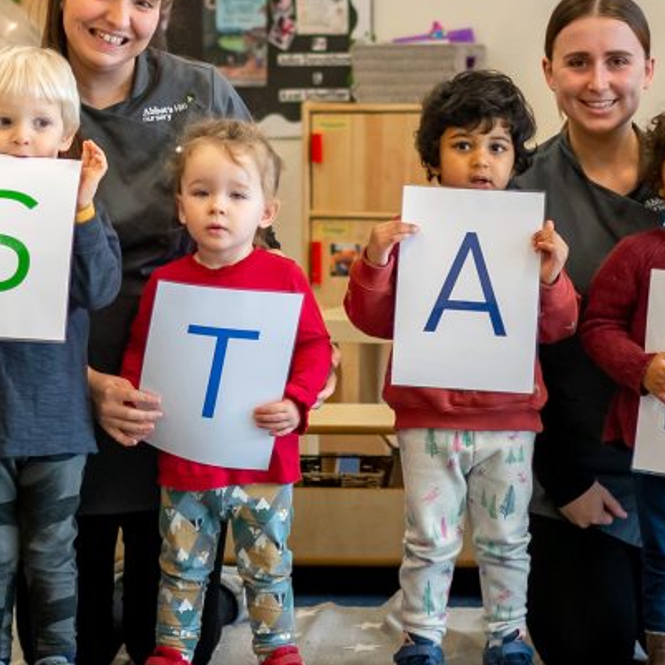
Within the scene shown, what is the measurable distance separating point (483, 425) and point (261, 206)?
1.55 ft

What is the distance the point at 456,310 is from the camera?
239 cm

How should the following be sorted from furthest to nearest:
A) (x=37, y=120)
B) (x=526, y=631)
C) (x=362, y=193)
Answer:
(x=362, y=193) → (x=526, y=631) → (x=37, y=120)

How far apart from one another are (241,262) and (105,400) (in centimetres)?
28

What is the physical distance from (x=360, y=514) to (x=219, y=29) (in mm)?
2636

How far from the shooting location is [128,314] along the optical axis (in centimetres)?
252

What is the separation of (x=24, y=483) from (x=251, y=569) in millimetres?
361

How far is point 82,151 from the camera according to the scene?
2418 mm

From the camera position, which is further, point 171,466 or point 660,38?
point 660,38

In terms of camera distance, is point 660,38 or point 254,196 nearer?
point 254,196

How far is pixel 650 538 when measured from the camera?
2.38 metres

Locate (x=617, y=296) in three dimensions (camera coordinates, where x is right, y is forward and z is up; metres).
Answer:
(0.44, 2.42, 0.06)

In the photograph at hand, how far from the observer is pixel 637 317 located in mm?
2412

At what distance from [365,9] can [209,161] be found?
3.11 metres

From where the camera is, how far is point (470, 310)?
2386mm

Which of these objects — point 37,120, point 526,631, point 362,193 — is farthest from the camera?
point 362,193

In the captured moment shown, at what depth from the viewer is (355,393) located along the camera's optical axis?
4.58 metres

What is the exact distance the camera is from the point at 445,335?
2395 millimetres

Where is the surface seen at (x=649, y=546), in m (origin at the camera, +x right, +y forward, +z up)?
(0.48, 2.38, -0.32)

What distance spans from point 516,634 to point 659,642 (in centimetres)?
23

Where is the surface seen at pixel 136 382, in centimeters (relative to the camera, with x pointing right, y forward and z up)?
(-29, 241, -7)

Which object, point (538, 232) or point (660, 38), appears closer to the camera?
point (538, 232)

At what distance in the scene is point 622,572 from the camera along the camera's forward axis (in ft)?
8.51
